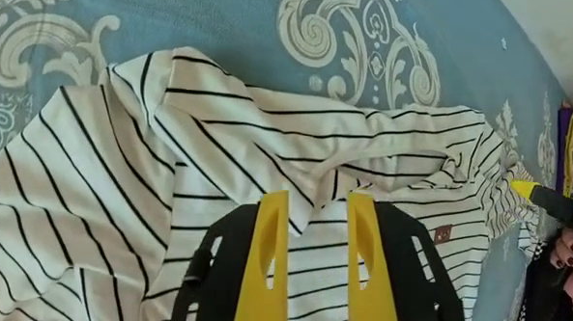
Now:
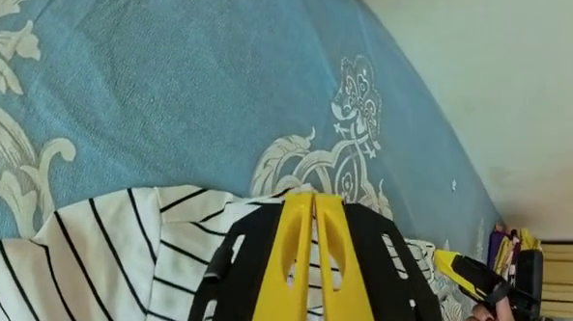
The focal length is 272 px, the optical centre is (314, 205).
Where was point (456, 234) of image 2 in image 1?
[517, 98]
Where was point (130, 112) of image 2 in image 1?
out of view
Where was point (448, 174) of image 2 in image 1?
[494, 31]
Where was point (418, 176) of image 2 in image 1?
[458, 26]
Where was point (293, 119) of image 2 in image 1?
out of view
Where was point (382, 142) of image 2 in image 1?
out of view
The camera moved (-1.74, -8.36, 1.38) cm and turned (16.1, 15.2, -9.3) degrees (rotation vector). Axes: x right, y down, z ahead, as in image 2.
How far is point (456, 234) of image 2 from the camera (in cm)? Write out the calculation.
Match in image 1: (517, 98)
Lens distortion: too large to triangulate
Depth ≈ 54.5 cm
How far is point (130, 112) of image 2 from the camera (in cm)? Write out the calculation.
Match in image 1: out of view, so can't triangulate
Depth ≈ 13.6 cm
